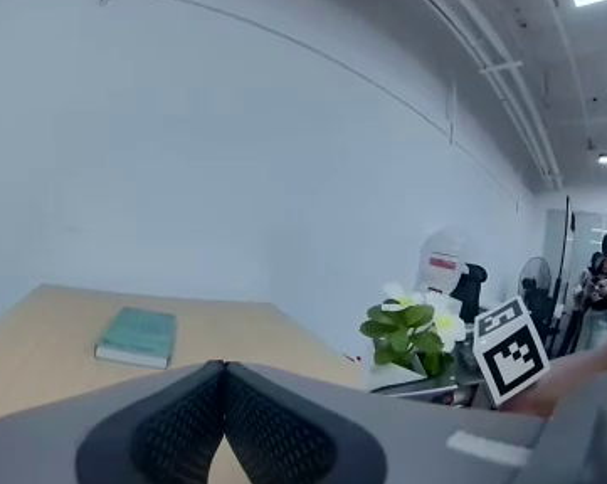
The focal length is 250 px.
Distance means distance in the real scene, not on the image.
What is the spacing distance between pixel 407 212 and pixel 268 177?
106.7 centimetres

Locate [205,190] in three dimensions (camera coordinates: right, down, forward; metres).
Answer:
(-0.390, -0.216, 0.975)

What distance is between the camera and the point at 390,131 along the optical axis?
5.248 ft

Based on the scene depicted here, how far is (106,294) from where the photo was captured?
0.718 metres

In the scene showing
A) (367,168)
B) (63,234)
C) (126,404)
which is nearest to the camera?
(126,404)

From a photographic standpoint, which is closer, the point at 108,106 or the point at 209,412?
the point at 209,412

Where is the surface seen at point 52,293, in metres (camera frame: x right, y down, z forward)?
(-0.817, 0.179, 0.566)

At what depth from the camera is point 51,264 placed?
642 mm

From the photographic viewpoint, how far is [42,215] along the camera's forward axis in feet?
1.998

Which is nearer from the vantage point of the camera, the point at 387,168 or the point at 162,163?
the point at 162,163

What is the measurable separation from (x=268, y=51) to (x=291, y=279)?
1131 millimetres

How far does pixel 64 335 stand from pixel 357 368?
78.7 centimetres

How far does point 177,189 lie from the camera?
907mm

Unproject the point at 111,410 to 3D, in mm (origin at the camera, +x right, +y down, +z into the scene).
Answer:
(-48, 47, 47)

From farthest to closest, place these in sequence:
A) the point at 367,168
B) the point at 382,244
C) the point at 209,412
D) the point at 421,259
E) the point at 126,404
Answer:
the point at 421,259
the point at 382,244
the point at 367,168
the point at 209,412
the point at 126,404

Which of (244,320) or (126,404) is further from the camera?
(244,320)

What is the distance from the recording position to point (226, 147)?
1006mm

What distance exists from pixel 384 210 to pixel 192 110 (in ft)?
3.992

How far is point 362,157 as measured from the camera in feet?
4.801

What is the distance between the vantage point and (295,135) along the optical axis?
1.195m

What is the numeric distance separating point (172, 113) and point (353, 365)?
3.640 feet

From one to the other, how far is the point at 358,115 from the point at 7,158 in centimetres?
171.9

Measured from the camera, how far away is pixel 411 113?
5.643 ft
